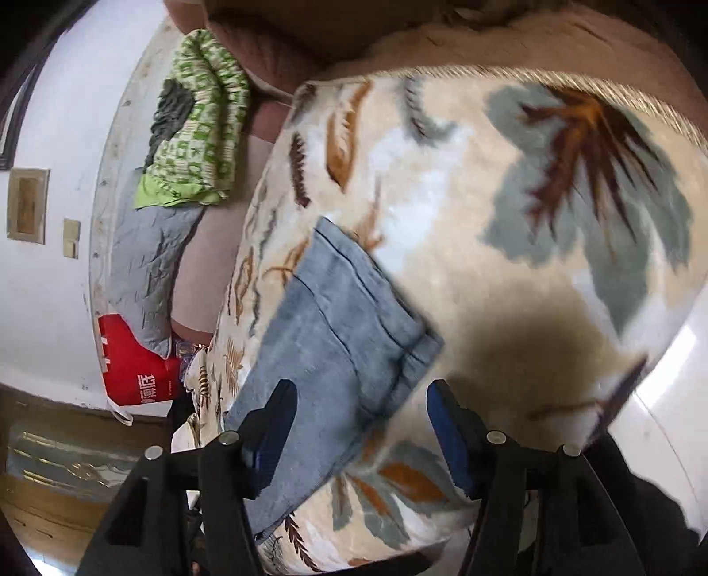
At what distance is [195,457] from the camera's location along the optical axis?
0.220ft

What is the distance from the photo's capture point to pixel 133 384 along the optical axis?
27.84 inches

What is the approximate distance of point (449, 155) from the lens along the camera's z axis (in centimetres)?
15.4

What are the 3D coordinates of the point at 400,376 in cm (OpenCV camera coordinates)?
(2.7, 4.1, 16.9)

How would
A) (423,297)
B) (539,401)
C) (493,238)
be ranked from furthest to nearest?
(423,297) > (493,238) > (539,401)

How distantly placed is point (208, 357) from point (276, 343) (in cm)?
66.2

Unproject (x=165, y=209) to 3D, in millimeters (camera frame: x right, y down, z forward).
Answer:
(-504, -267, 542)

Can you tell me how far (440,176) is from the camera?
16.0 centimetres

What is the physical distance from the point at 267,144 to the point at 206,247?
318 mm

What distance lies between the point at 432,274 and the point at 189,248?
0.718 meters

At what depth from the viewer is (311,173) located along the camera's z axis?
1.111 ft

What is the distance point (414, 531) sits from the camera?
0.447 ft

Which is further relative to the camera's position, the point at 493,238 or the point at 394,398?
the point at 394,398

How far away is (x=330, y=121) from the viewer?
0.312 metres

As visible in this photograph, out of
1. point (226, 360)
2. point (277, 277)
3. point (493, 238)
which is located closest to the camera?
point (493, 238)

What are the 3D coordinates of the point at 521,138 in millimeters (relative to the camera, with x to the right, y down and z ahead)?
(94, -99, 112)

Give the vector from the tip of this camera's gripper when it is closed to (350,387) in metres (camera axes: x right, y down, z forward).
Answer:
(-0.007, 0.020, 0.070)

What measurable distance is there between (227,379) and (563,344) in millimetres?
601

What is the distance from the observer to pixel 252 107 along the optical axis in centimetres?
48.8

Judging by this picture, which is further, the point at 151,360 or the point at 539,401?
the point at 151,360

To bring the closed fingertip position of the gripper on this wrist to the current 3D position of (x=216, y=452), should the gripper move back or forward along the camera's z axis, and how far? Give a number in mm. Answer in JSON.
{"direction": "back", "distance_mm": 62}

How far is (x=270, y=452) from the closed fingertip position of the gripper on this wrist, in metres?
0.059

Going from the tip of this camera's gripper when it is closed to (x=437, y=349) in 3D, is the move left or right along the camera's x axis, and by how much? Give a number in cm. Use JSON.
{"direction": "right", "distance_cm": 4.4}

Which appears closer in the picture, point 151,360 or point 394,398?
point 394,398

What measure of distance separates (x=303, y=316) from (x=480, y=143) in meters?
0.207

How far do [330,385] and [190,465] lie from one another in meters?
0.156

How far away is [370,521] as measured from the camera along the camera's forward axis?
169 millimetres
